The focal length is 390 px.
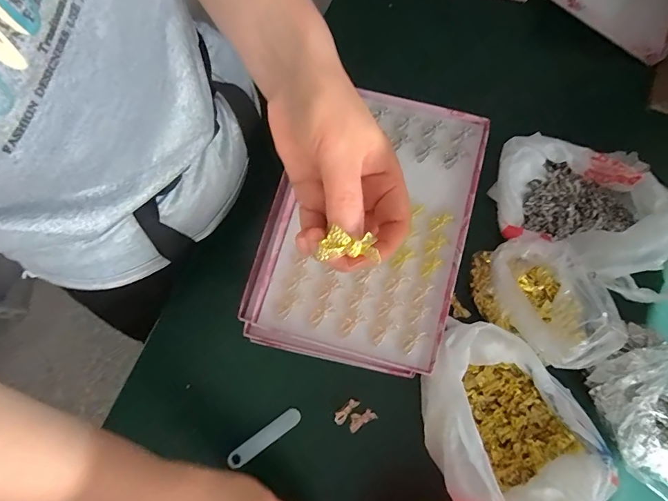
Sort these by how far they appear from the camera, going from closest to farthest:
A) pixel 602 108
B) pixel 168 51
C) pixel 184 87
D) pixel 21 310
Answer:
pixel 168 51
pixel 184 87
pixel 602 108
pixel 21 310

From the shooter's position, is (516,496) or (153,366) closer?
(516,496)

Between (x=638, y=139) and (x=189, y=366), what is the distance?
690 millimetres

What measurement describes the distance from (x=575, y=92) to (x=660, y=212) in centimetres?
26.1

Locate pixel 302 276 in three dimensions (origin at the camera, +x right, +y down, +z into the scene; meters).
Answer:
(-0.032, 0.028, 0.415)

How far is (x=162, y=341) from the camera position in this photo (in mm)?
496

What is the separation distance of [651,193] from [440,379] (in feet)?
1.036

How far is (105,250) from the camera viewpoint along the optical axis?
0.376 m

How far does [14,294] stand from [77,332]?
229mm

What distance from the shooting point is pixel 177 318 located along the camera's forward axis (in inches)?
19.98

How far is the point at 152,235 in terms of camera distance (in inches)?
14.68

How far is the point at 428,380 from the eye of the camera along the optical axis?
431mm

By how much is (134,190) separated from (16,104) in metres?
0.136

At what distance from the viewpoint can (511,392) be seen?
0.425 m

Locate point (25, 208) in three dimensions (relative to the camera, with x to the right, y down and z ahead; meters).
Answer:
(-0.226, -0.031, 0.303)

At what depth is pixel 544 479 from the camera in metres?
0.372

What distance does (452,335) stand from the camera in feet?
1.373

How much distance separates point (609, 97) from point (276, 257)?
52.9 cm

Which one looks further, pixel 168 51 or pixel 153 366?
pixel 153 366

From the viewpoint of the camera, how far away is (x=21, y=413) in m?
0.309

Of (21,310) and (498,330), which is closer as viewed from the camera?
(498,330)

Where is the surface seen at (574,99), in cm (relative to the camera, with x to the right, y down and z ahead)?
(37.1, -23.2, 57.5)

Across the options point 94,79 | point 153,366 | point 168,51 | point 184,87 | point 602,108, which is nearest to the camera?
point 94,79
